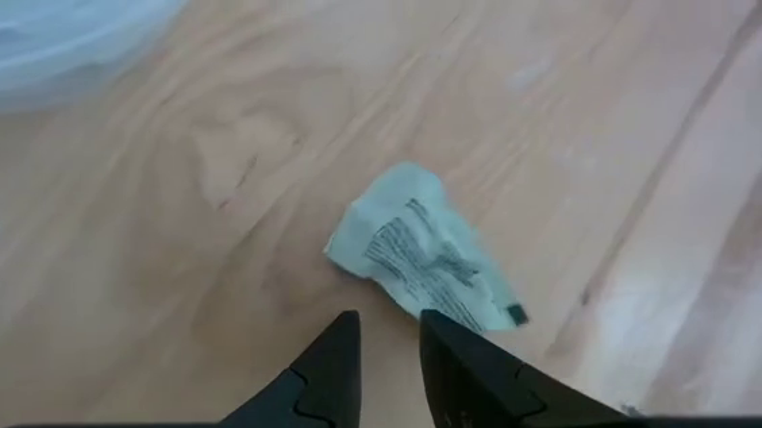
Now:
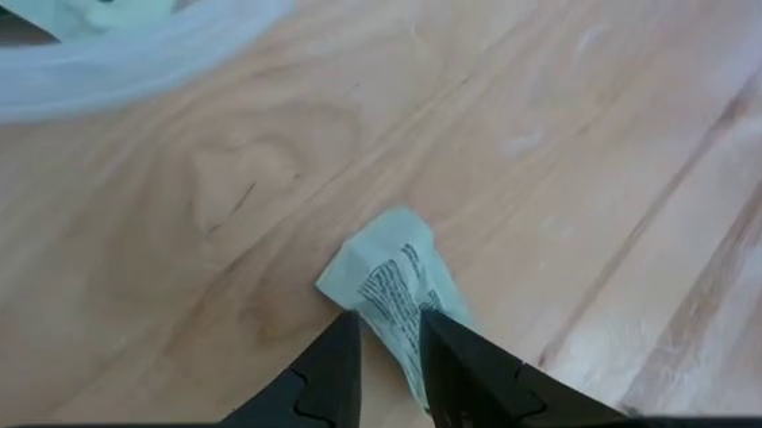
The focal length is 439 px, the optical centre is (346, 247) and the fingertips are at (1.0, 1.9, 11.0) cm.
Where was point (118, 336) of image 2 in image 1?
[146, 320]
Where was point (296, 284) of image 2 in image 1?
[309, 249]
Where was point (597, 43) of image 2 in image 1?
out of view
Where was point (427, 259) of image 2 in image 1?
[438, 211]
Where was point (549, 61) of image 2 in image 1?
out of view
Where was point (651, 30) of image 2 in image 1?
out of view
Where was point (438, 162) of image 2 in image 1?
[440, 108]
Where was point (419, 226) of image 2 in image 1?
[425, 178]
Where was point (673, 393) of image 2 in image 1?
[740, 314]
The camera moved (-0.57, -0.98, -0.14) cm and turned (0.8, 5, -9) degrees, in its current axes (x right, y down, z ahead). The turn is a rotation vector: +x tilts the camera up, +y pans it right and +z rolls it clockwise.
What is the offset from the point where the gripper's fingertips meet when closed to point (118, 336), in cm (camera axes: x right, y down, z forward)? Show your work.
Match in image 1: (146, 320)
Lens distortion: small
Without the rotation = (146, 320) rotated by (-0.8, -5, 9) degrees = (87, 293)
Parallax in y = 293 - 336 = -43 px
Pixels from centre = 293 - 247 = 46 px
Depth = (focal length * move down - pixels from centre * move ahead) / parallax = (439 * (-0.98) - 46 * (-0.14)) / (-43) = (-430.22 - (-6.44)) / (-43) = -423.78 / (-43) = 9.9 cm
Right of the camera = (x - centre x) * depth / focal length = (118 - 346) * 9.9 / 439 = -5.1 cm
Down from the camera = (y - centre y) * depth / focal length = (336 - 247) * 9.9 / 439 = 2.0 cm
Offset = (right, down, depth) - fingertips = (-5.1, 2.0, 9.9) - (1.0, 1.9, 11.0) = (-6.1, 0.1, -1.1) cm
Between the fingers? no
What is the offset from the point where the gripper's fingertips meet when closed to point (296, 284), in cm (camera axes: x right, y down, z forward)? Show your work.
Match in image 1: (309, 249)
Lens distortion: small
Without the rotation = (309, 249) rotated by (-0.8, -5, 9) degrees = (270, 246)
Parallax in y = 246 - 284 = -38 px
Pixels from centre = 246 - 247 = -1 px
Depth = (focal length * move down - pixels from centre * move ahead) / parallax = (439 * (-0.98) - (-1) * (-0.14)) / (-38) = (-430.22 - 0.14) / (-38) = -430.36 / (-38) = 11.3 cm
Right of the camera = (x - centre x) * depth / focal length = (296 - 346) * 11.3 / 439 = -1.3 cm
Down from the camera = (y - centre y) * depth / focal length = (284 - 247) * 11.3 / 439 = 1.0 cm
Offset = (right, down, depth) - fingertips = (-1.3, 1.0, 11.3) - (1.0, 1.9, 11.0) = (-2.3, -0.9, 0.3) cm
Between the fingers? maybe
